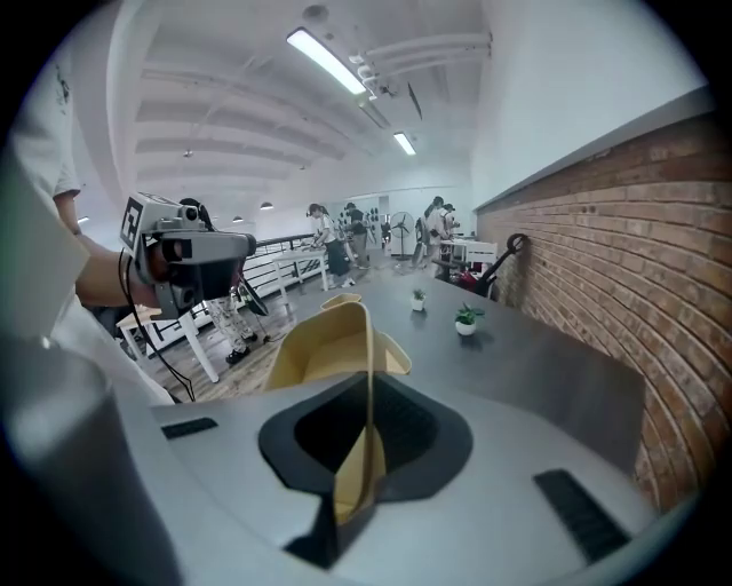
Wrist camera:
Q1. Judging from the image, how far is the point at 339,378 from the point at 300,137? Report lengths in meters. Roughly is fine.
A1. approx. 5.3m

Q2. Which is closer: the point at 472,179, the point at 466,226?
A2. the point at 472,179

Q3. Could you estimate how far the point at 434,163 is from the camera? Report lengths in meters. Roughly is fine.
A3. approx. 4.1m

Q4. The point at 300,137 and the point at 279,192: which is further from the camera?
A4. the point at 279,192

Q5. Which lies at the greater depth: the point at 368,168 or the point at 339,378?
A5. the point at 368,168

